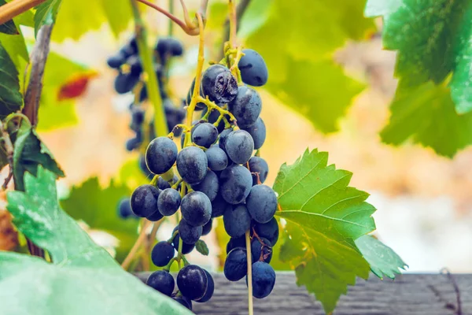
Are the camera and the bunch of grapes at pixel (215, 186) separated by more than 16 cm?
Yes.
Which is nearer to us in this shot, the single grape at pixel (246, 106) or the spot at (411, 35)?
single grape at pixel (246, 106)
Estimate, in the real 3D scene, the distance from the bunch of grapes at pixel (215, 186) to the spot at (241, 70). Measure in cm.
7.0
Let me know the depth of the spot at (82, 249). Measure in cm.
34.9
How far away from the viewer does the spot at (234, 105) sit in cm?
38.2
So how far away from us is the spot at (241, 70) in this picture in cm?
40.8
